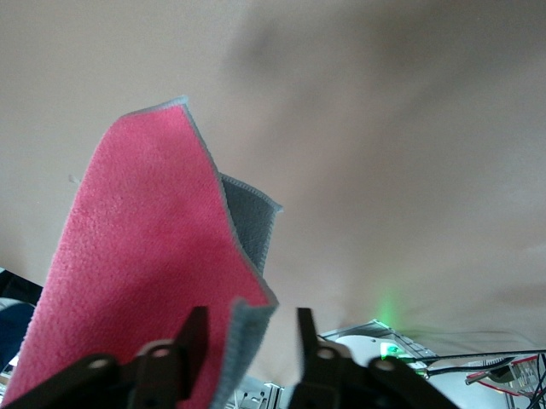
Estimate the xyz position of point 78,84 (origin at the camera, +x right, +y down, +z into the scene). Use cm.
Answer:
(-24.7, -15.2, 41.0)

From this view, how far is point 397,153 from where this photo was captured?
37.8 centimetres

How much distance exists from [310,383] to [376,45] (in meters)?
0.298

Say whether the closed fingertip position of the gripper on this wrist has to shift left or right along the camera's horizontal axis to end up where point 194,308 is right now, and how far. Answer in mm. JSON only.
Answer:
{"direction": "left", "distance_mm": 27}

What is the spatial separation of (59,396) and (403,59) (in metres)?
0.336

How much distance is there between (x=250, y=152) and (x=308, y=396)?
0.362 metres

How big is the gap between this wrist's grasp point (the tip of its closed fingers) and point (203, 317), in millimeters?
28

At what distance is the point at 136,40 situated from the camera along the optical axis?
35.0cm

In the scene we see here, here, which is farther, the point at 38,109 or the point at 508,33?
the point at 38,109

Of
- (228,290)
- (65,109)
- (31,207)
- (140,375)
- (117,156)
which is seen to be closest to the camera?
(140,375)

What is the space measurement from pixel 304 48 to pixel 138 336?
28.5cm

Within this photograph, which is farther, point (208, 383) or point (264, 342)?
point (264, 342)

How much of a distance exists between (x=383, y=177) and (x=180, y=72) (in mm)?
268

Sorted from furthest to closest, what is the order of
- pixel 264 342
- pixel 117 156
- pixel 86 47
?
pixel 264 342, pixel 86 47, pixel 117 156

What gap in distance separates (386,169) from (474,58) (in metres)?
0.146

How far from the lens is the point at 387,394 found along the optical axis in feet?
0.320

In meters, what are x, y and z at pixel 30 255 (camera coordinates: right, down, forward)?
(-0.629, 0.127, 0.839)

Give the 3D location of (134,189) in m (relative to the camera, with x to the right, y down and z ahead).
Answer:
(-0.078, -0.009, 0.183)

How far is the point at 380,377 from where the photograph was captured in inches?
4.00

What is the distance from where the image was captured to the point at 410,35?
0.289 metres

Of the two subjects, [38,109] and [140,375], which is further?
[38,109]

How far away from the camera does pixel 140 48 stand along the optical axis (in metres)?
0.356

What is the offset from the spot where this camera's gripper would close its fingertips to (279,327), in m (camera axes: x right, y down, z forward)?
(0.021, 0.238, 0.640)

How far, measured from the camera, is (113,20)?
34.1cm

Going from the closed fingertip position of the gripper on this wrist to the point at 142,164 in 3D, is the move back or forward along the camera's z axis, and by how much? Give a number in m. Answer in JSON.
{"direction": "forward", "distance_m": 0.029}

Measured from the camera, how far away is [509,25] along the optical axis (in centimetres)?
26.7

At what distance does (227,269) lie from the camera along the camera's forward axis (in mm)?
169
